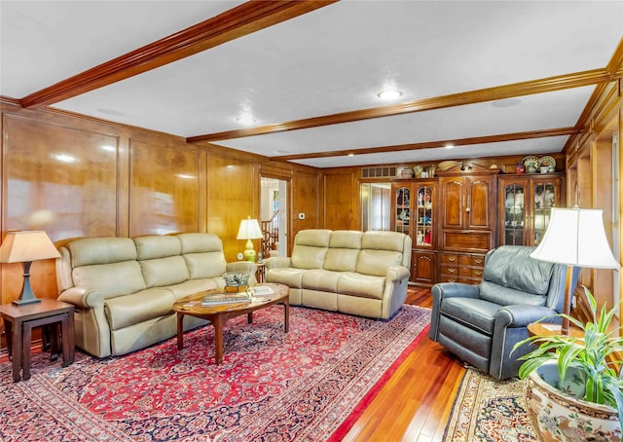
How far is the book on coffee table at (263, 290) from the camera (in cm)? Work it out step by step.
Opposite edges: (251, 291), (273, 289)
Real span ≈ 23.7 cm
Span in pixels = √((273 - 251)² + (291 - 289)²) = 22 px
Focal length ≈ 340 px
Distance = focal length × real span / span in pixels = 340 × 23.7 / 22 = 366.3 cm
